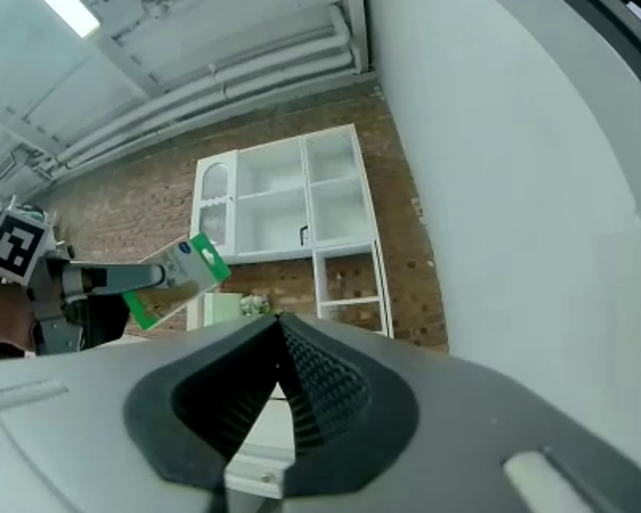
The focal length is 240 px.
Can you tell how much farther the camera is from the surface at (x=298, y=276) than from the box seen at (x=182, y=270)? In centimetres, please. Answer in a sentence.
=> It's 114.8 centimeters farther away.
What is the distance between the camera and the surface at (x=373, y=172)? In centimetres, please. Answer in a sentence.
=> I'd say 143.1 centimeters.
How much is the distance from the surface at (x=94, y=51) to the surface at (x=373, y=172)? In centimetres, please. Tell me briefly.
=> Around 222.4 centimeters.
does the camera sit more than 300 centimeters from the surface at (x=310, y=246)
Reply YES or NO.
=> NO
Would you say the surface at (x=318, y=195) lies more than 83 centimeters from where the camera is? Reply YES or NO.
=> YES
